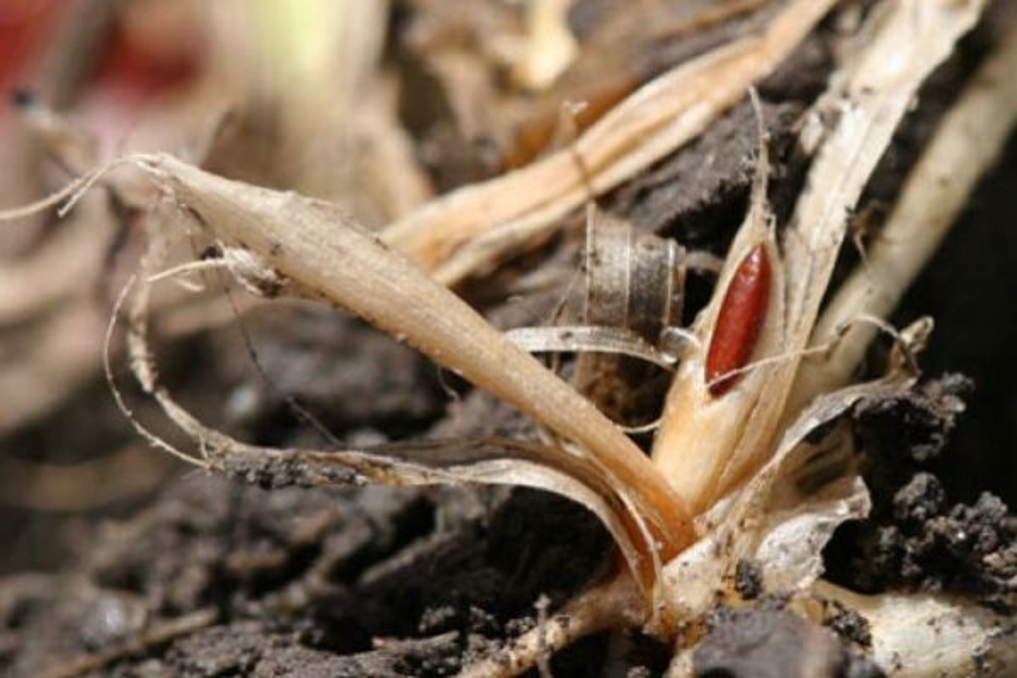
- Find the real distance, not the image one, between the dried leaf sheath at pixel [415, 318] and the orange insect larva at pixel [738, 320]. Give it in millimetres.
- 9 mm
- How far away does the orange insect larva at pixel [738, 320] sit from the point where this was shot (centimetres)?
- 6.1 cm
